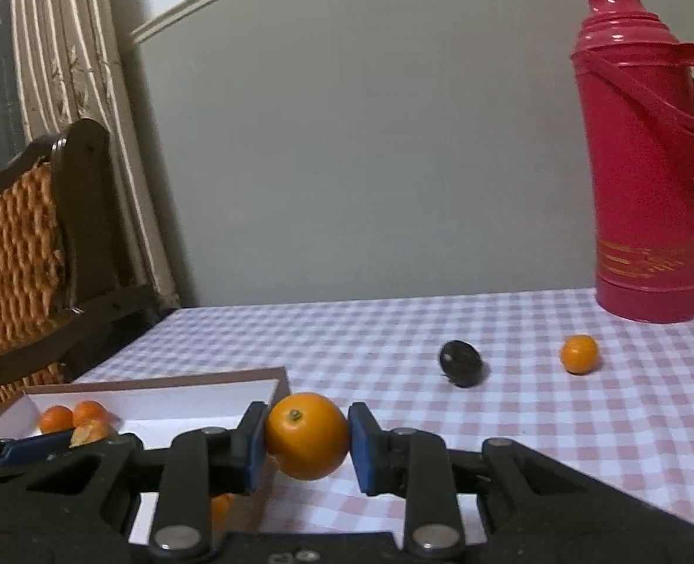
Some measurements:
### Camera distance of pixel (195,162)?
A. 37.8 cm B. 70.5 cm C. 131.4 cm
B

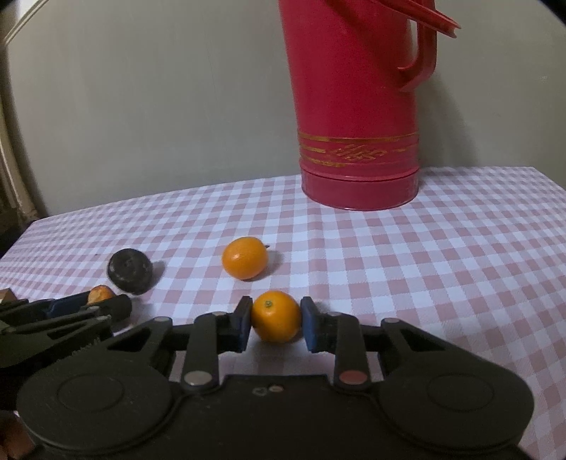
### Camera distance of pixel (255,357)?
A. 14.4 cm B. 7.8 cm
A

